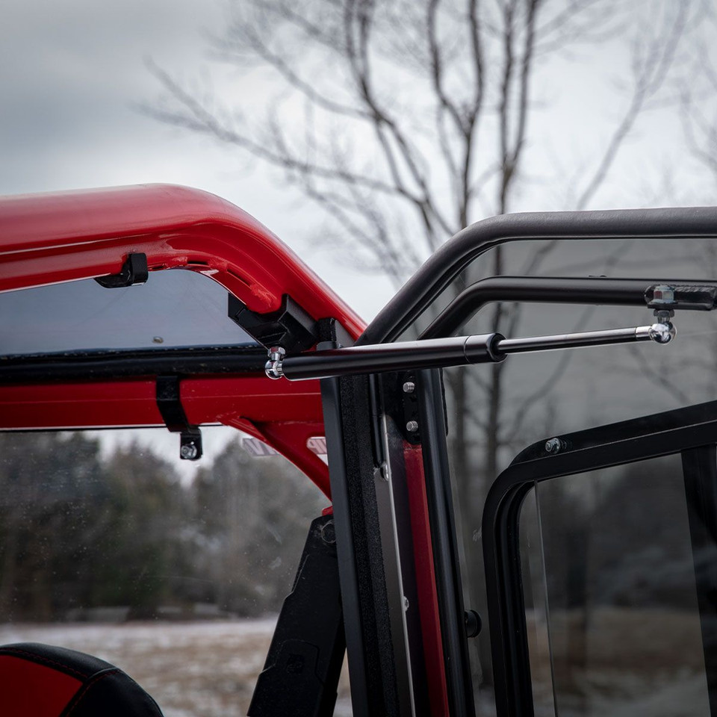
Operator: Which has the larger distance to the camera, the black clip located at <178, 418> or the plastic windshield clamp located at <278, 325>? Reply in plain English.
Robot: Out of the black clip located at <178, 418> and the plastic windshield clamp located at <278, 325>, the one further from the camera is the black clip.
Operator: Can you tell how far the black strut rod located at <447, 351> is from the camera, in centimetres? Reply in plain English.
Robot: The z-distance from the camera to the black strut rod located at <447, 351> is 101.5 cm.
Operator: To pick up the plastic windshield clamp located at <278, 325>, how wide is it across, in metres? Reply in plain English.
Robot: For the plastic windshield clamp located at <278, 325>, the width is 0.046 m.
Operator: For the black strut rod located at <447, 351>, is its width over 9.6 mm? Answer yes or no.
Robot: Yes
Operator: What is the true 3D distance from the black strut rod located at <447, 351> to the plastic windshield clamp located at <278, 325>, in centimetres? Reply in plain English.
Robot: Measured point to point, the black strut rod located at <447, 351> and the plastic windshield clamp located at <278, 325> are 18.1 cm apart.
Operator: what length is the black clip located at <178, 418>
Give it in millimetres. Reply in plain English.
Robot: In real life, the black clip located at <178, 418> is about 94 mm long.
